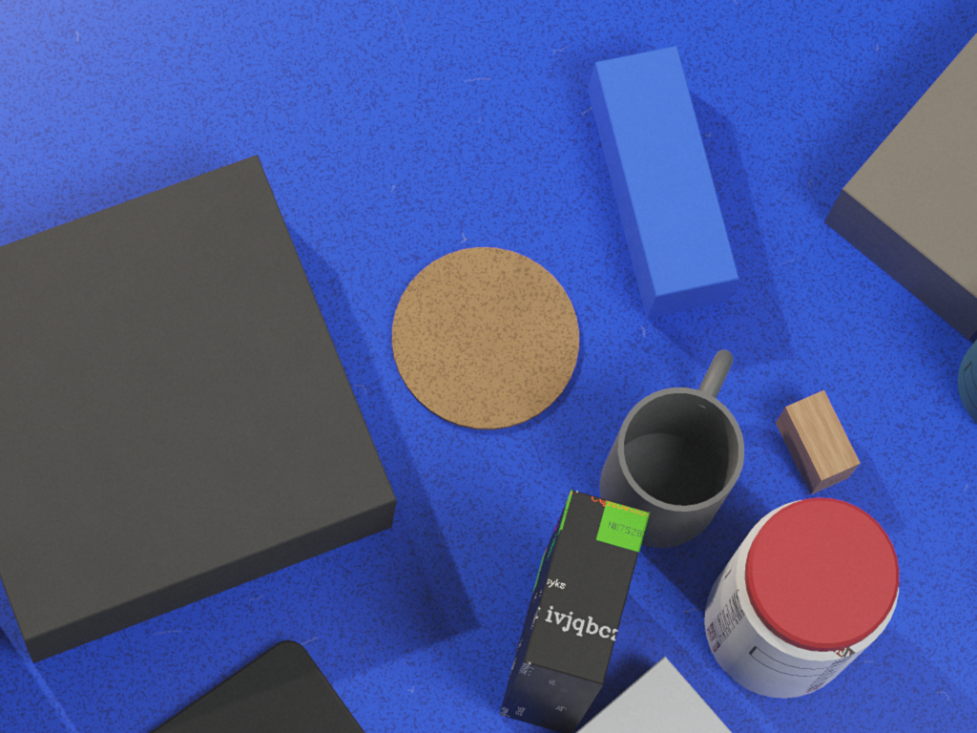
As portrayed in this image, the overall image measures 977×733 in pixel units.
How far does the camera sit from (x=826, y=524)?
1607 millimetres

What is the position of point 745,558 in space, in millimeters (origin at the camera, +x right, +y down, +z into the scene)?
(128, 96, 1617)

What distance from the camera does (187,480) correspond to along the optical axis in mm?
1668

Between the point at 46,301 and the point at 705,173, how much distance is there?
0.36 metres

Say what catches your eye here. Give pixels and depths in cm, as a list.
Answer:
- coaster (485,338): 176.6 cm
- block (662,182): 175.1 cm

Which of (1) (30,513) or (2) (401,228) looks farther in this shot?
(2) (401,228)

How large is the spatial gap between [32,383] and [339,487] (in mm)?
167

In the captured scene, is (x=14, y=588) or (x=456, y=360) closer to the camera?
(x=14, y=588)

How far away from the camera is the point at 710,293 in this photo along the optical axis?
1.76m

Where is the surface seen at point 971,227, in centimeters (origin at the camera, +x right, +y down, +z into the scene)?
(25.9, -7.4, 174.0)

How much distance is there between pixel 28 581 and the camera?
1.65 metres

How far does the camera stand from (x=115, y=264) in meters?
1.70

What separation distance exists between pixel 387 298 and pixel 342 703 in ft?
0.74

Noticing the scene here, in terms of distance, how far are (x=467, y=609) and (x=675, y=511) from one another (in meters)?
0.14

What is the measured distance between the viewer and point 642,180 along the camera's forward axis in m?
1.75

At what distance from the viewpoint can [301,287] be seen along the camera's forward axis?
5.572 ft

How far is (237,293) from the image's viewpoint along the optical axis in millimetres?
1695
